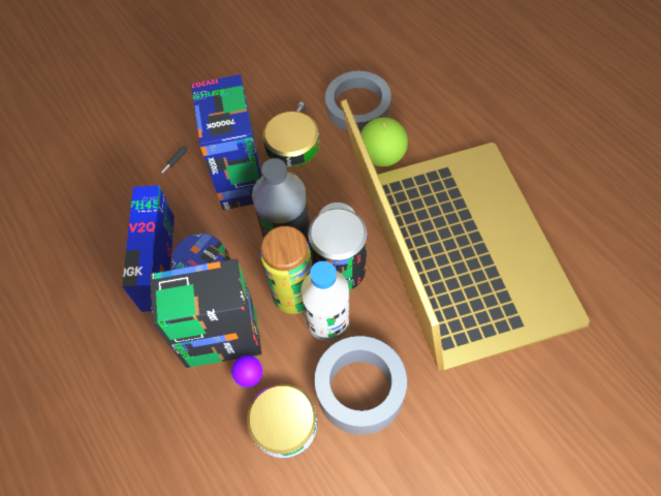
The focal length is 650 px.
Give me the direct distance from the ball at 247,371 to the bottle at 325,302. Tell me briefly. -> Somewhere around 0.142 meters.
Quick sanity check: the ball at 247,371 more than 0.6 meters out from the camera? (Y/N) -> Y
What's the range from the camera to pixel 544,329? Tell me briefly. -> The depth is 0.856 meters.
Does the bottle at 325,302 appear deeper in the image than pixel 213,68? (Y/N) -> N
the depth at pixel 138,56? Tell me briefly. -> Maybe 1.122 meters.
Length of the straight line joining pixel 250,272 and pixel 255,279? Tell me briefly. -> ~0.014 meters
